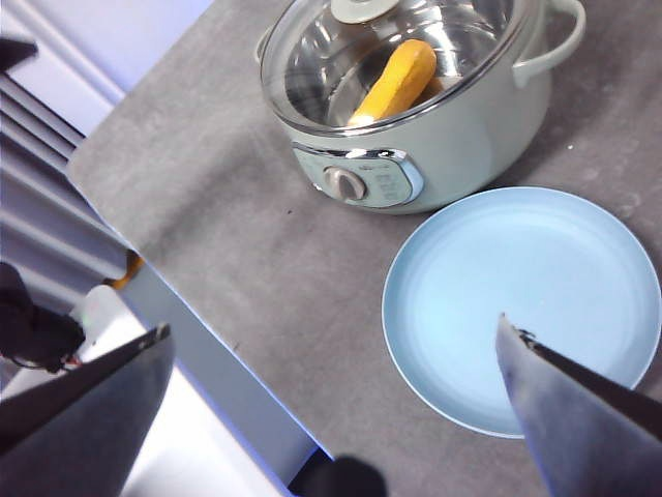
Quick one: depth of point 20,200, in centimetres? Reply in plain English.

Measured from the camera, point 20,200 is 138.2 centimetres away.

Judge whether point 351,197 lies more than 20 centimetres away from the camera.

Yes

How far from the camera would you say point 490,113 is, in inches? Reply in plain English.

Point 490,113 sits 13.9 inches from the camera.

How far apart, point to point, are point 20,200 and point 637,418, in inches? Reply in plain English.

The straight-line distance between point 20,200 and point 637,418 is 64.7 inches.

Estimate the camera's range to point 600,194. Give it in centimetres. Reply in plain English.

In this image, the depth of point 600,194 is roughly 39.2 centimetres.

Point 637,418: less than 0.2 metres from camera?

Yes

